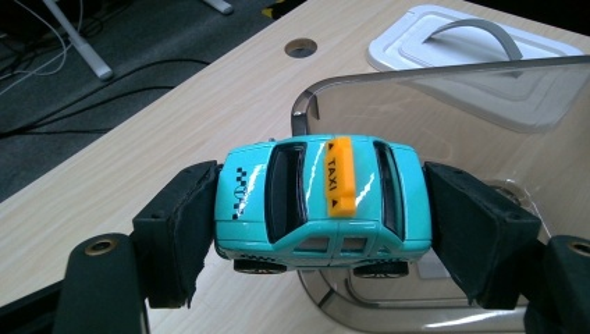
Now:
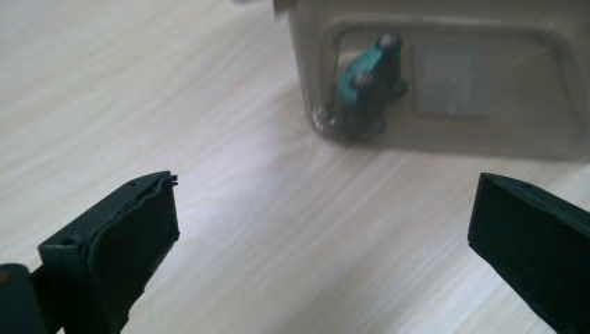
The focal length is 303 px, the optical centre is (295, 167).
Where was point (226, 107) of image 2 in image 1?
[256, 292]
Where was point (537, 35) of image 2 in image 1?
[499, 186]
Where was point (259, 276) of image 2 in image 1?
out of view
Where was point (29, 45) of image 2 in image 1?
[69, 242]
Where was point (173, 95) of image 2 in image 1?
[207, 284]
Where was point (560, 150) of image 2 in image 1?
hidden
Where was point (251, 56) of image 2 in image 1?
hidden
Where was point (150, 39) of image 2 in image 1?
hidden
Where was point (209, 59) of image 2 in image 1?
hidden
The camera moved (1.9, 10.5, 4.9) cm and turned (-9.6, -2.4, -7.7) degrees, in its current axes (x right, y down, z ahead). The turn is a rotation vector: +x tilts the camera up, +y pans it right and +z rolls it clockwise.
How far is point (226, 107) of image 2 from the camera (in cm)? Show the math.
In image 1: (256, 292)
Lens distortion: small
Corrected for the turn = (256, 292) rotated by (9.6, 2.4, 7.7) degrees = (258, 231)
Parallax in y = 231 - 107 = 124 px
Pixels from centre = 231 - 167 = 64 px
Depth = (focal length * move down - pixels from centre * move ahead) / parallax = (303 * 10.5 - 64 * 4.9) / 124 = (3181.5 - 313.6) / 124 = 2867.9 / 124 = 23.1 cm
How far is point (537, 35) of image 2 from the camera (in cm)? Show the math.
In image 1: (499, 186)
Lens distortion: small
Corrected for the turn = (499, 186) rotated by (9.6, 2.4, 7.7) degrees = (516, 164)
Parallax in y = 164 - 35 = 129 px
Pixels from centre = 164 - 167 = -3 px
Depth = (focal length * move down - pixels from centre * move ahead) / parallax = (303 * 10.5 - (-3) * 4.9) / 129 = (3181.5 - (-14.7)) / 129 = 3196.2 / 129 = 24.8 cm
